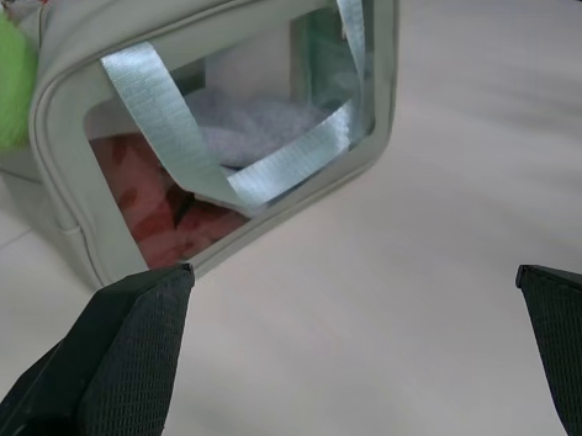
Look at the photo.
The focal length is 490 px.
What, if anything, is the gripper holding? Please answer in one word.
Nothing
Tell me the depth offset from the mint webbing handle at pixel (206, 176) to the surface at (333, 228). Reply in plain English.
The range offset of the surface at (333, 228) beyond the mint webbing handle at pixel (206, 176) is 7.9 cm.
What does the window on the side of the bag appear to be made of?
It appears to be made of clear plastic.
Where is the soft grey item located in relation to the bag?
The soft grey item is inside the bag.
